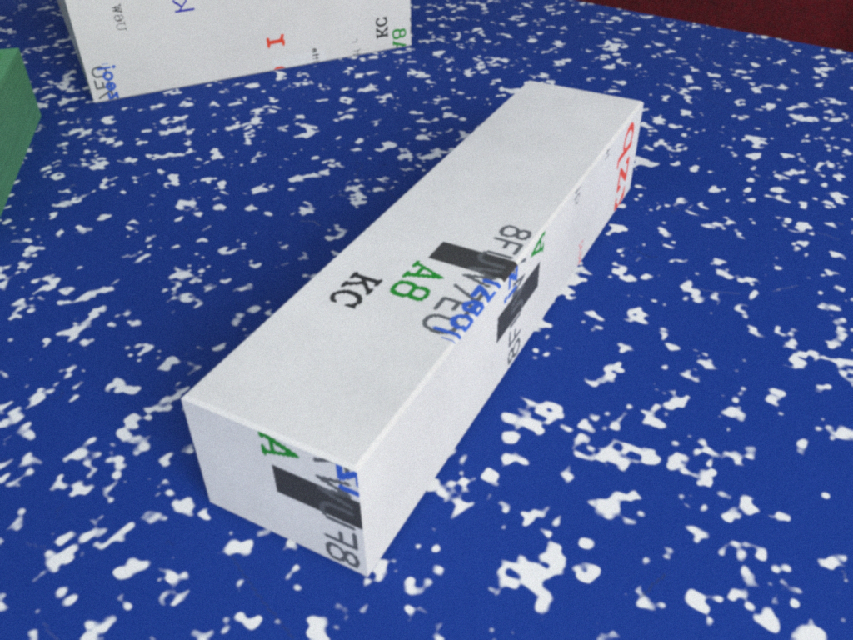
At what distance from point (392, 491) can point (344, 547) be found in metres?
0.01

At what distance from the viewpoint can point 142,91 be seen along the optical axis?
368mm

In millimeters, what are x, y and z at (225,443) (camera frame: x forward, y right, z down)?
(166, -41, 25)

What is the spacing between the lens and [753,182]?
0.30 m

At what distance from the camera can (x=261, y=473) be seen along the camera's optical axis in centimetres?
16.5

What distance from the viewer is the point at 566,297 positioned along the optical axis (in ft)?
0.80

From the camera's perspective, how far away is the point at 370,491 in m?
0.16

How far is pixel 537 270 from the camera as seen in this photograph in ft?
0.71

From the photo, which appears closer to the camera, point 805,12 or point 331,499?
point 331,499

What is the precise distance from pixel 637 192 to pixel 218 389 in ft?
0.61

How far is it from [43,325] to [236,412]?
0.11 m

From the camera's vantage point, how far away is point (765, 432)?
0.20 meters

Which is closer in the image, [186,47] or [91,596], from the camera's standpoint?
[91,596]

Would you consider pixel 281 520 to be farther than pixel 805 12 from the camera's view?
No

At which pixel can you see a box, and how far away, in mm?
(411, 327), 179 mm

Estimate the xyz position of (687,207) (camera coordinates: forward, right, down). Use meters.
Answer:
(0.285, 0.092, -0.040)

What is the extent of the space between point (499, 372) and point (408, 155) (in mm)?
136

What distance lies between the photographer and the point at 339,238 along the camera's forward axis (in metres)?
0.27
